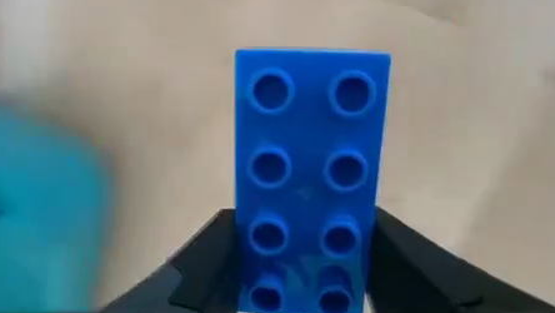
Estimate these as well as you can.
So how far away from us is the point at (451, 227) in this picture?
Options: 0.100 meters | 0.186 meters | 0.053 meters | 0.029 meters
0.186 meters

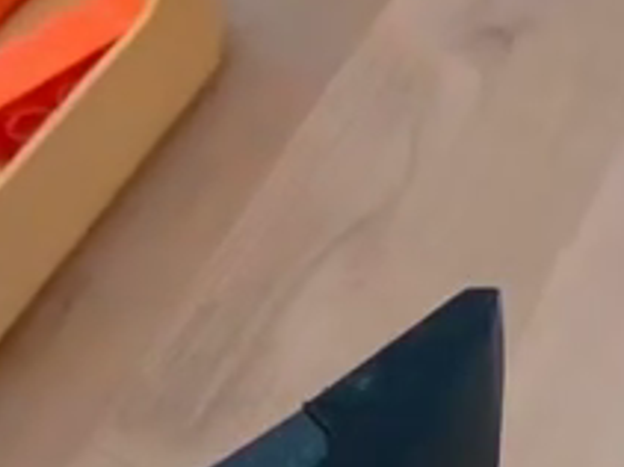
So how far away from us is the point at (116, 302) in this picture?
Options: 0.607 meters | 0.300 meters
0.300 meters

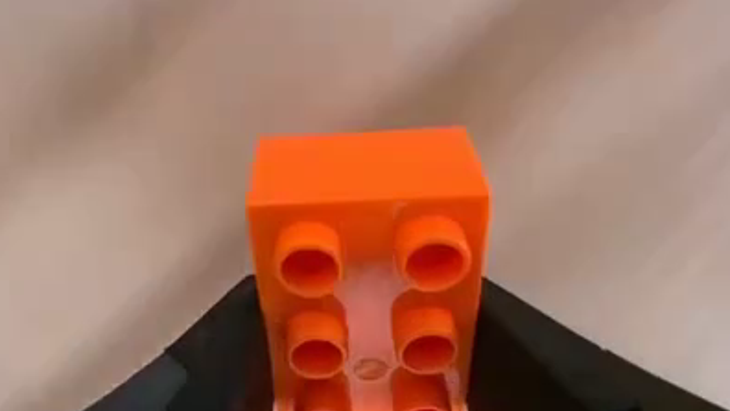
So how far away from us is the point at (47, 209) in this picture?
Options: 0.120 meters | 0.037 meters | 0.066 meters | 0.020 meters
0.120 meters

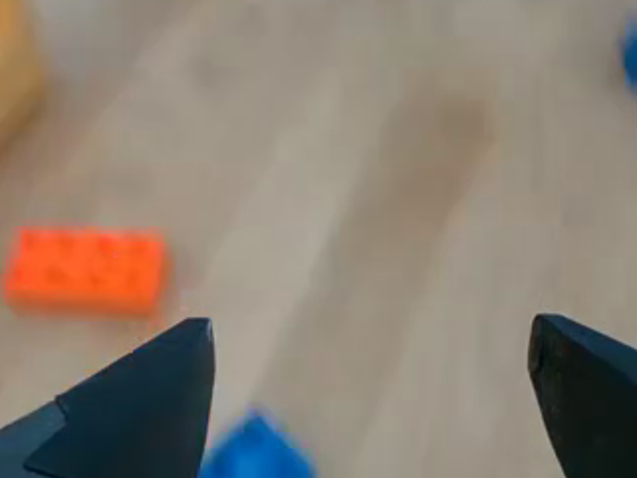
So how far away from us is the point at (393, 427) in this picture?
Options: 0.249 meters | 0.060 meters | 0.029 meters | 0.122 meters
0.249 meters

